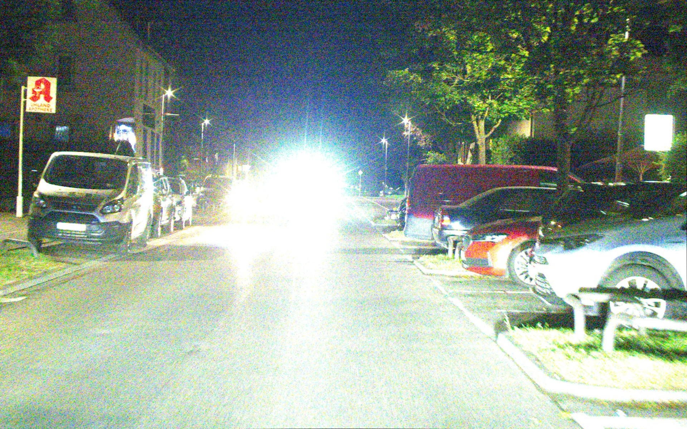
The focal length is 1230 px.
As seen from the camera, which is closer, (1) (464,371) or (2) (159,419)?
(2) (159,419)

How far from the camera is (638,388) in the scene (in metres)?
8.20

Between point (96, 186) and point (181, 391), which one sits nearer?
point (181, 391)

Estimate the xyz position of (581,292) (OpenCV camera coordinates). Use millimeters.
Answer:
(2317, 784, 11802)

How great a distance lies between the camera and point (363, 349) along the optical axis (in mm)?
10906

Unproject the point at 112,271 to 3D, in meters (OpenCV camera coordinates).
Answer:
(-3.62, 0.96, 19.40)

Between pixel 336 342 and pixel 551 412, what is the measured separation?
11.9ft

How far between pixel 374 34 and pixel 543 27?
2074 cm

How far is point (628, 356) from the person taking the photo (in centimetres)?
909

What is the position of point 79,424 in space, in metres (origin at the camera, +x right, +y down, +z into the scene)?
(-1.62, 1.32, 7.59)

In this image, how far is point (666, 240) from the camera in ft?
38.2

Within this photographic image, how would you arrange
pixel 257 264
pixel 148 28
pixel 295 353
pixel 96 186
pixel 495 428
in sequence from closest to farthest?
pixel 495 428 → pixel 295 353 → pixel 257 264 → pixel 96 186 → pixel 148 28

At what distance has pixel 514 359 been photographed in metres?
10.1

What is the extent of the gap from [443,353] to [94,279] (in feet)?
27.5

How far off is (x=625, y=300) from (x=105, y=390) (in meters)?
4.73

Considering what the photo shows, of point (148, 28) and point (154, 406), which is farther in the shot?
point (148, 28)

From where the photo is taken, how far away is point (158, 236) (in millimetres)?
27302

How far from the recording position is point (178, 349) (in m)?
10.9

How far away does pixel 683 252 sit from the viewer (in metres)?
11.6

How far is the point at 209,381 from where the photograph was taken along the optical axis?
919 cm

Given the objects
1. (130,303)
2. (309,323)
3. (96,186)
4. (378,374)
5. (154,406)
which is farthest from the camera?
(96,186)

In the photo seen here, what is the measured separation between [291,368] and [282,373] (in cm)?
16

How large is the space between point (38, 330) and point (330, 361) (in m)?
3.39
